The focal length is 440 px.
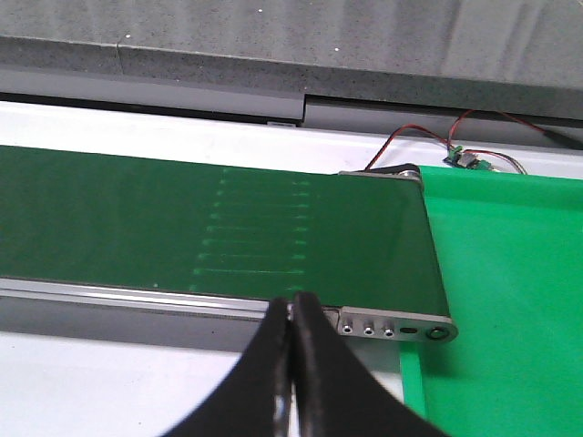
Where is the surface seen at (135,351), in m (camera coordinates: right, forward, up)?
(-0.120, 0.338, -0.108)

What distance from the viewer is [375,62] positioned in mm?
494

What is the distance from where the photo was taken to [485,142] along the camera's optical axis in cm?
53.7

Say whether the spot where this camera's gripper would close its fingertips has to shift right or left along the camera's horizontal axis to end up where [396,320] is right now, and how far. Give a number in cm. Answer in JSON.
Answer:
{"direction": "right", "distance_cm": 6.6}

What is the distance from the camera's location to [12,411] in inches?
11.91

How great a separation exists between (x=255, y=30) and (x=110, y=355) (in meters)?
0.393

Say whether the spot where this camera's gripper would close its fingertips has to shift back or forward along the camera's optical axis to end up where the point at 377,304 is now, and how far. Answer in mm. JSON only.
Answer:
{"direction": "forward", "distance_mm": 182}

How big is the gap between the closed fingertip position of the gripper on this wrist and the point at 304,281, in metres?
0.195

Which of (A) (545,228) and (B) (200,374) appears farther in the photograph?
(A) (545,228)

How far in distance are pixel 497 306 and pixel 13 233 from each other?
1.249 ft

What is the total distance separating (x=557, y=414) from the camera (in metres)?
0.307

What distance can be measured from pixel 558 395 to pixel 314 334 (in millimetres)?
308

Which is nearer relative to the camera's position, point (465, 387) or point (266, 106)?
point (465, 387)

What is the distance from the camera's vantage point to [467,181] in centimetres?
44.9

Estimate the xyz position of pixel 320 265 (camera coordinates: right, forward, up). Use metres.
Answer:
(0.018, 0.321, -0.041)

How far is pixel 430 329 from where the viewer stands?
29.6cm

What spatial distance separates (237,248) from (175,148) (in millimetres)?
227

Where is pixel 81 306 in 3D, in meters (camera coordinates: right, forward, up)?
(-0.154, 0.325, -0.070)

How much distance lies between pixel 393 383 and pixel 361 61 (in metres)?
0.334

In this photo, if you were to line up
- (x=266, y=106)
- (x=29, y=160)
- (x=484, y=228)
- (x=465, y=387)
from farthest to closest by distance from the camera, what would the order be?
(x=266, y=106) > (x=484, y=228) > (x=29, y=160) > (x=465, y=387)

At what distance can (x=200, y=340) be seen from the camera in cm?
33.9

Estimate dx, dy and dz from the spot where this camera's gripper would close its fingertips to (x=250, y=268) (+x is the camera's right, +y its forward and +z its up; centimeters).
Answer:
(-3.2, 20.0, -1.0)

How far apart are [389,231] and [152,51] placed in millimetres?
327

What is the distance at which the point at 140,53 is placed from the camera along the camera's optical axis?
1.601 ft

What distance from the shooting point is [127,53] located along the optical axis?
0.489 meters

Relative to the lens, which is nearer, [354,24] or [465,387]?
[465,387]

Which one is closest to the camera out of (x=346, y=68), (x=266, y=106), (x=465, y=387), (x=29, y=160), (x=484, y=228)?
(x=465, y=387)
